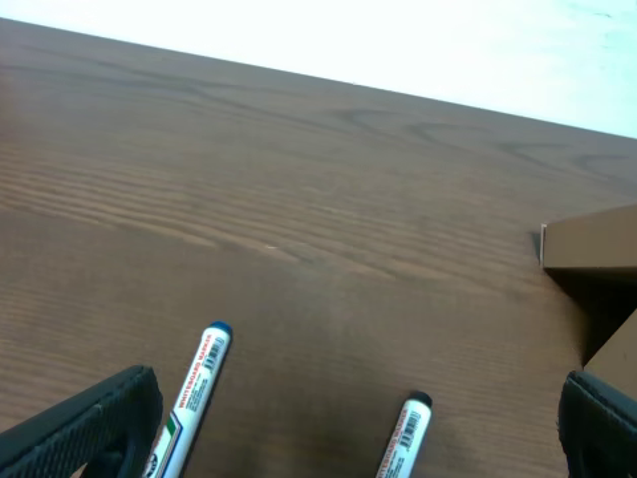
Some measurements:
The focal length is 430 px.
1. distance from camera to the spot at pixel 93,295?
It's 287 mm away.
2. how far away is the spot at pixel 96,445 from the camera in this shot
78 mm or so.
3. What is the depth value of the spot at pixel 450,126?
515 mm from the camera.
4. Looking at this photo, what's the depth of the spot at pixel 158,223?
It's about 342 mm away.
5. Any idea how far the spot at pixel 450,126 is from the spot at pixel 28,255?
The distance is about 438 mm.
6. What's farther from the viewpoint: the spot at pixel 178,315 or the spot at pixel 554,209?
My answer is the spot at pixel 554,209.
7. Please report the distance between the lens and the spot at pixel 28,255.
Around 306 mm.
